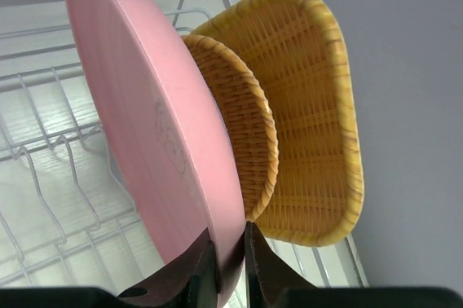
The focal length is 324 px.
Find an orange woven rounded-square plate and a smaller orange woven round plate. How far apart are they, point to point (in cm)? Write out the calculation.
Orange woven rounded-square plate: pixel (307, 112), depth ~ 24.4 cm
Smaller orange woven round plate: pixel (238, 129), depth ~ 27.6 cm
Gap in the image plane ~ 5.3 cm
Depth gap = 27.6 - 24.4 = 3.2 cm
Straight-line distance = sqrt(gap in the image plane**2 + depth gap**2) = sqrt(5.3**2 + 3.2**2) = 6.2 cm
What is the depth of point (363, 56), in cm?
38.7
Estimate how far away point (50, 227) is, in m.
0.322
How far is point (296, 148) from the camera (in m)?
0.266
